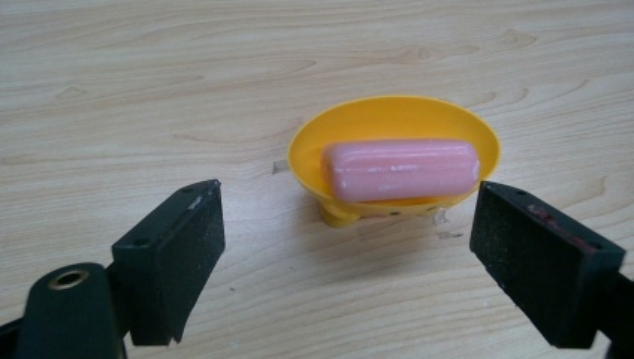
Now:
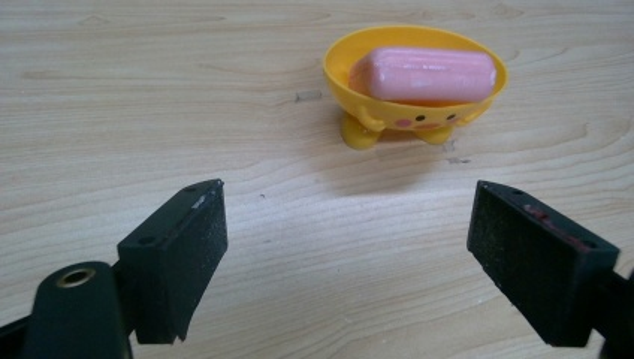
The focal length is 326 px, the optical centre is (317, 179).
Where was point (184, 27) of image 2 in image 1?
[161, 92]
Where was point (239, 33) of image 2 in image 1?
[218, 94]
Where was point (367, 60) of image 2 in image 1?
[329, 160]
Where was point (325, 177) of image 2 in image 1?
[299, 263]
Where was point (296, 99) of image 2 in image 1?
[273, 170]
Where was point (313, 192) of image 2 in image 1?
[286, 282]
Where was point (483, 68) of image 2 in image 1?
[463, 162]
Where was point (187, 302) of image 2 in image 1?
on the gripper
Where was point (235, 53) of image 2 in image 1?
[212, 118]
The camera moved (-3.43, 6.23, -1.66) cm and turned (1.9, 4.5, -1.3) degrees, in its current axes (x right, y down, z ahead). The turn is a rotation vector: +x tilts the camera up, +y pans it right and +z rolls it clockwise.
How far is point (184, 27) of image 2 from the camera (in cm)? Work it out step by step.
In image 1: (161, 92)
Lens distortion: small
With the camera's turn undone = (161, 92) rotated by (-1.9, -4.5, 1.3) degrees = (132, 96)
Shift in y = 96 − 27 = 69 px
Pixels from centre = 96 − 179 = -83 px
Depth = (focal length × move down − pixels from centre × move ahead) / shift = (326 × 6.23 − (-83) × (-1.66)) / 69 = (2030.98 − 137.78) / 69 = 1893.2 / 69 = 27.4 cm
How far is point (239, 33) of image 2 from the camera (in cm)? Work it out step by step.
In image 1: (218, 94)
Lens distortion: small
With the camera's turn undone = (218, 94) rotated by (-1.9, -4.5, 1.3) degrees = (192, 101)
Shift in y = 101 − 33 = 68 px
Pixels from centre = 101 − 179 = -78 px
Depth = (focal length × move down − pixels from centre × move ahead) / shift = (326 × 6.23 − (-78) × (-1.66)) / 68 = (2030.98 − 129.48) / 68 = 1901.5 / 68 = 28.0 cm
